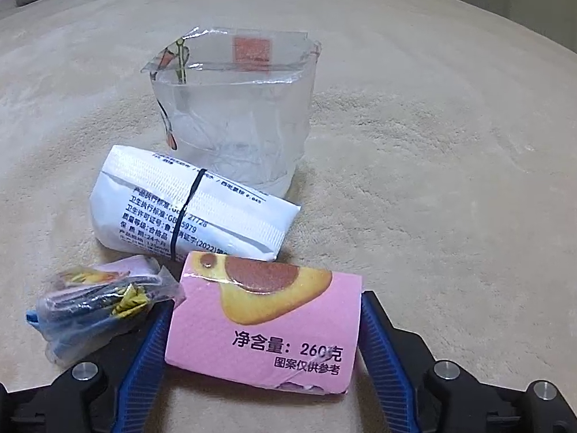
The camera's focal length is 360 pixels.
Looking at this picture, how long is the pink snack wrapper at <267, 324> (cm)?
5.6cm.
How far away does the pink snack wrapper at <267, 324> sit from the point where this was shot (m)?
0.103m.
